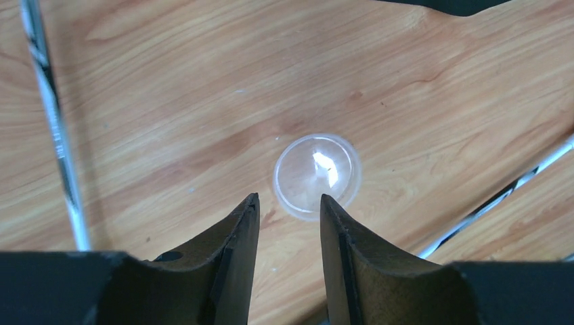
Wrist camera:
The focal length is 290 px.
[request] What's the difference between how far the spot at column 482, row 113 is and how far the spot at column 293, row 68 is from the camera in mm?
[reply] The gap is 43 millimeters.
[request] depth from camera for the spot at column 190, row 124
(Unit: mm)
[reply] The camera is 188 millimeters from the spot at column 190, row 124.
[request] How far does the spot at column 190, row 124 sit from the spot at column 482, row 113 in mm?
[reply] ~226 millimeters
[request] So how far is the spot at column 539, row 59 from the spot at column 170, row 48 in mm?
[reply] Estimated: 278 millimeters.
